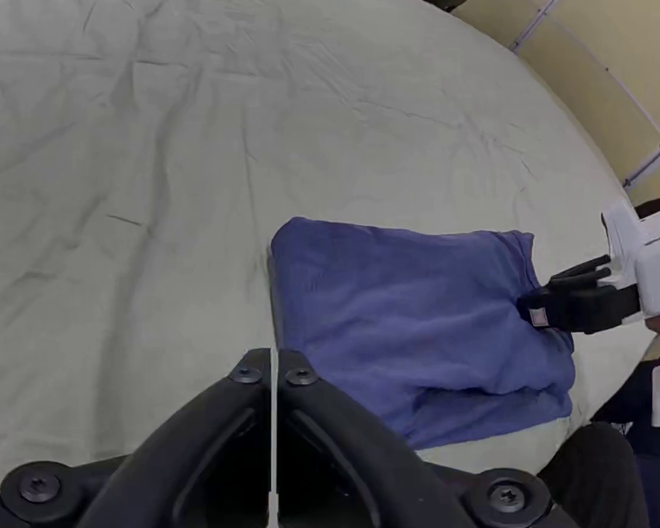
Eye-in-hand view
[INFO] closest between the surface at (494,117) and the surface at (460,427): The surface at (460,427)
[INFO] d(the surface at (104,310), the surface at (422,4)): 116.3 cm
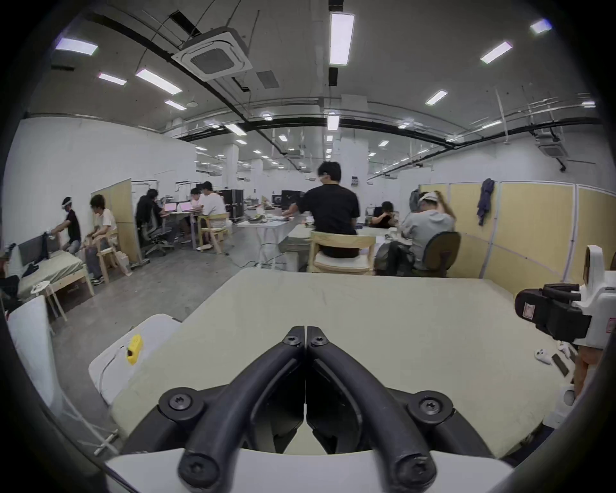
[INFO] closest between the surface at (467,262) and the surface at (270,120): The surface at (467,262)
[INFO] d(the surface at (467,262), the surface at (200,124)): 913.0 cm
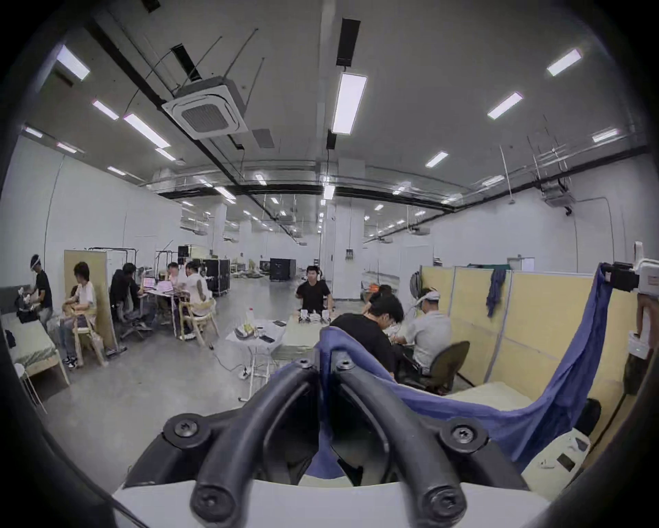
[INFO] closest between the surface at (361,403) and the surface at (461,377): The surface at (361,403)
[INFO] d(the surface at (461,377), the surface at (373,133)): 619.7 cm
